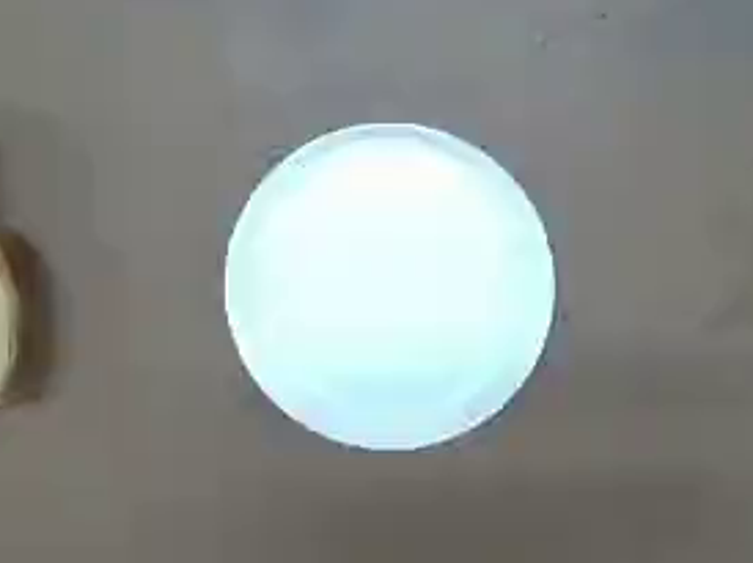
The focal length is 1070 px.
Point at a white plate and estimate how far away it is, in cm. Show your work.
Pixel: (388, 292)
Endpoints: (226, 286), (553, 286)
Size in the image = 553 - 226 = 327 px
True size ≈ 18.4 cm
Depth = focal length * true size / size in the image = 1070 * 18.4 / 327 = 60.2 cm
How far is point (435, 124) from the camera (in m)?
0.60
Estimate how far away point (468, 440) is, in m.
0.62
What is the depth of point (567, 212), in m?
0.61
